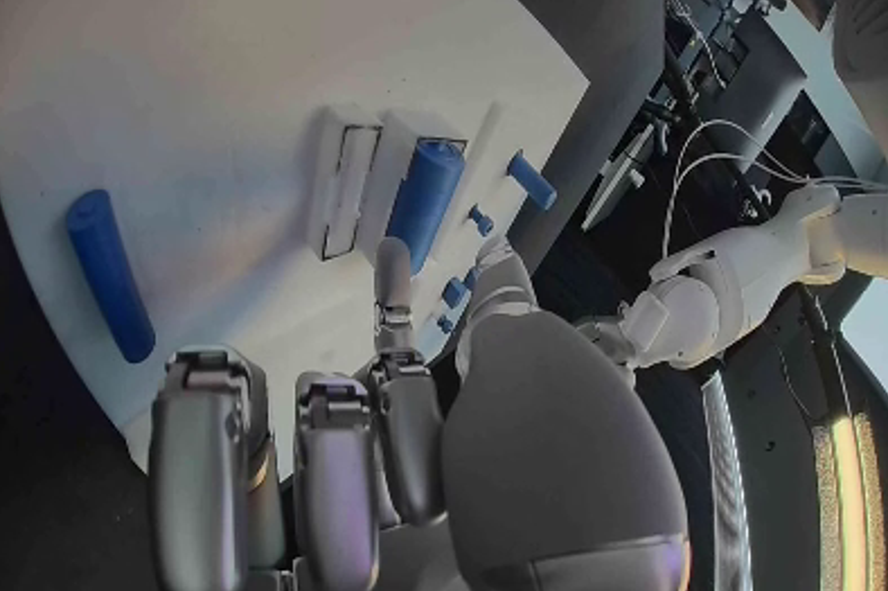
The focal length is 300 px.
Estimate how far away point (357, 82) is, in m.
0.098
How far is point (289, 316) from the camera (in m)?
0.157
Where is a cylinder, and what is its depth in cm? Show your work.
Position in the image: (420, 201)
Endpoints: (400, 192), (446, 210)
Size in the image = √((446 - 400)² + (210 - 192)²) = 49 px
True size ≈ 2.4 cm
Depth = focal length × true size / size in the image = 300 × 2.4 / 49 = 14.7 cm
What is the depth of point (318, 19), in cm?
7.1
